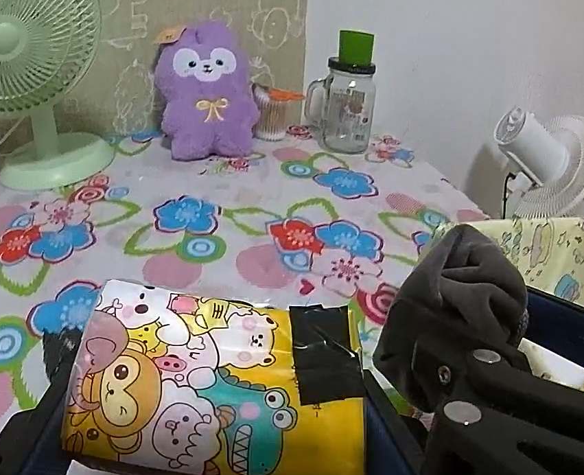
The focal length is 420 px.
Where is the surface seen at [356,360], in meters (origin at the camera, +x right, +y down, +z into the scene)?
(0.018, 0.032, 0.107)

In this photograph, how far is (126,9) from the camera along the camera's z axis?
549mm

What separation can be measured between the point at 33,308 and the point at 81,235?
0.115m

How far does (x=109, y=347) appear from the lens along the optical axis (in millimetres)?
96

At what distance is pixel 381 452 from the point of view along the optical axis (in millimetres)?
84

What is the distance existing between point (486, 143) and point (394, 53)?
1.105 ft

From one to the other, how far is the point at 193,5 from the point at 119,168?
0.956 ft

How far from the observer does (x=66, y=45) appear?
1.242ft

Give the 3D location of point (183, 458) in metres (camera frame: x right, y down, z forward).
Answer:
(-0.023, 0.050, 0.083)

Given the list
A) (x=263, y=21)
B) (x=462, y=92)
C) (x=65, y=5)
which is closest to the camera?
(x=65, y=5)

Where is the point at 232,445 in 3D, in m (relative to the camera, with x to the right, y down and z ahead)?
(-0.012, 0.046, 0.086)

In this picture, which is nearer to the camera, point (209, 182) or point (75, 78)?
point (75, 78)

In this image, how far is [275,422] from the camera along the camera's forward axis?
0.090 metres

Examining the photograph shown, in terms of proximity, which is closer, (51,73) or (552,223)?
(552,223)

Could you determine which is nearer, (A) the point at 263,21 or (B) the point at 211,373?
(B) the point at 211,373

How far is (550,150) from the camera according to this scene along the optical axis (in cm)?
72.9

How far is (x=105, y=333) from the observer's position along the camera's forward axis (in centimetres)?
9.8

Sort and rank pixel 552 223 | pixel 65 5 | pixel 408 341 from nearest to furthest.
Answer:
1. pixel 408 341
2. pixel 552 223
3. pixel 65 5

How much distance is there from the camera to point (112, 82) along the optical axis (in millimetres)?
604

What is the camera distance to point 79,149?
53.1 centimetres

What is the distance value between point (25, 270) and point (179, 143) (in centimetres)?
28.9

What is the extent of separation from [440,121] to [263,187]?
1.668ft

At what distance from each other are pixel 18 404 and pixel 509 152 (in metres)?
0.872
